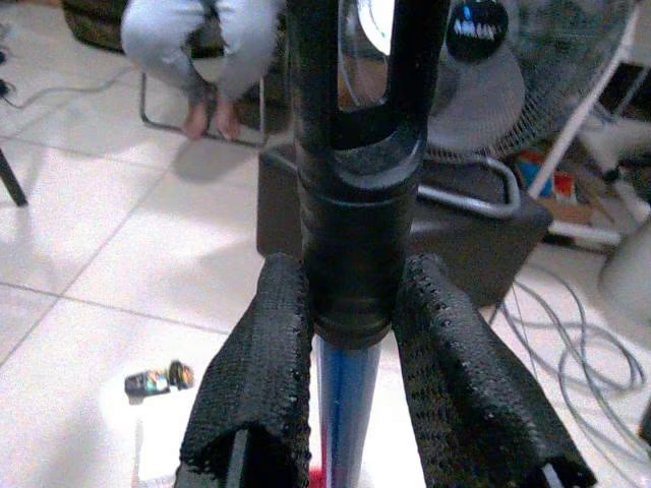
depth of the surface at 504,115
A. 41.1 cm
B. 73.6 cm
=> B
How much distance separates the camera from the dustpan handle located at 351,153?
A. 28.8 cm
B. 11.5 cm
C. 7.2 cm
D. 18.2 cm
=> C
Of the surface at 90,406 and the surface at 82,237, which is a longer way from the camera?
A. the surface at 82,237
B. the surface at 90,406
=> A
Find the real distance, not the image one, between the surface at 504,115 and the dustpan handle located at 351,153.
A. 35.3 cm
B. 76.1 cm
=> B
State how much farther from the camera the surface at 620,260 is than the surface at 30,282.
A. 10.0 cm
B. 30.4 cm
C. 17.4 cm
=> C
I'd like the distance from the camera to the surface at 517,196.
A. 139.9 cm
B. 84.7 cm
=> B
